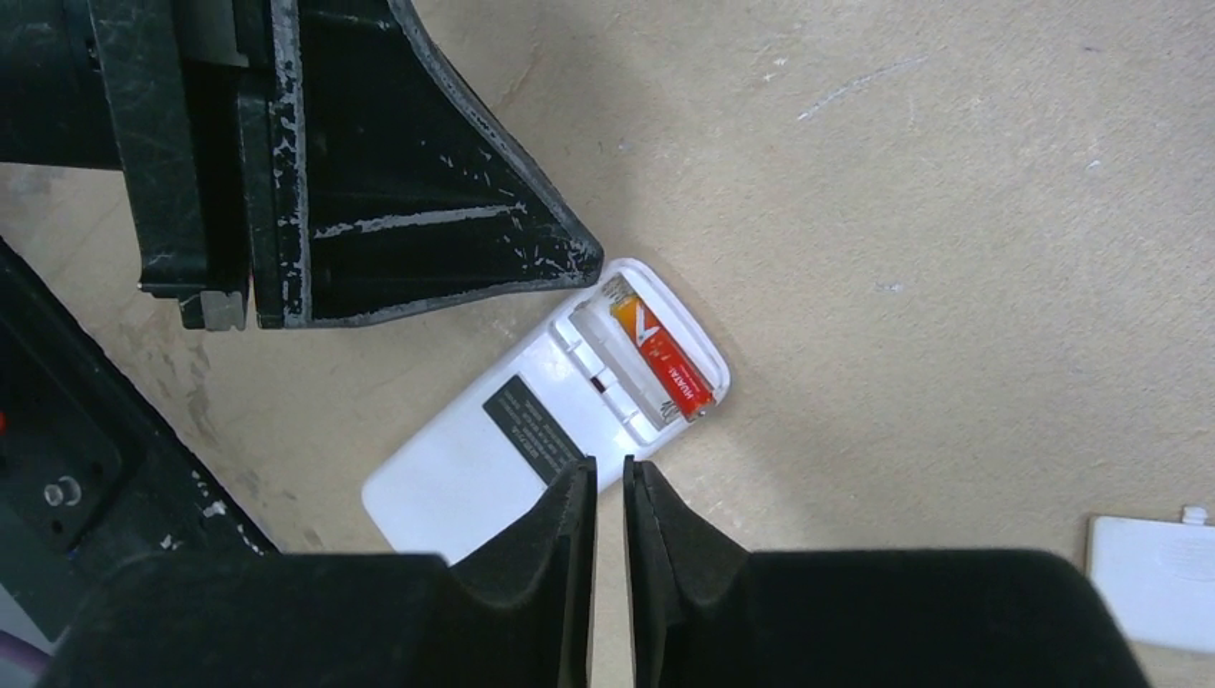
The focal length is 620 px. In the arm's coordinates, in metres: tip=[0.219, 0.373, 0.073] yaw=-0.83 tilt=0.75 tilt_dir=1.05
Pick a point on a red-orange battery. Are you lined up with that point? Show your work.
Red-orange battery: pixel (668, 361)
Going straight down, the gripper lands at: (649, 426)
Gap right in the picture ≈ 0.006 m
Gap up in the picture ≈ 0.020 m
Picture right, in the arm's axes = (cos(yaw), sin(yaw)) = (cos(-0.83), sin(-0.83)) = (0.675, -0.738)
Picture up, in the arm's axes = (-sin(yaw), cos(yaw)) = (0.738, 0.675)
Move = gap right * picture right + gap up * picture up = 0.006 * (0.675, -0.738) + 0.020 * (0.738, 0.675) = (0.019, 0.009) m
Target = tip + move = (0.219, 0.373) + (0.019, 0.009) = (0.238, 0.382) m
Length of the move = sqrt(0.019^2 + 0.009^2) = 0.021 m
Lined up (within 0.02 m)? 0.021 >= 0.02, so no
